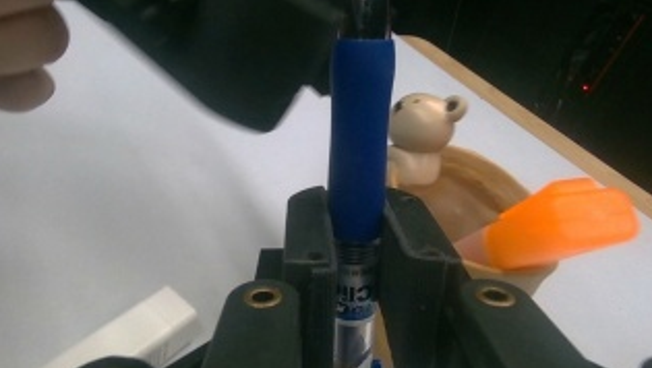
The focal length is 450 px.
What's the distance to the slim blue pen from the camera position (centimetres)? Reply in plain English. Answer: I'd say 9.0 centimetres.
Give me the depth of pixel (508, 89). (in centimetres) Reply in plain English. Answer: It's roughly 149.4 centimetres from the lens.
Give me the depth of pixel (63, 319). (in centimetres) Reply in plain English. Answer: It's about 17.2 centimetres away.
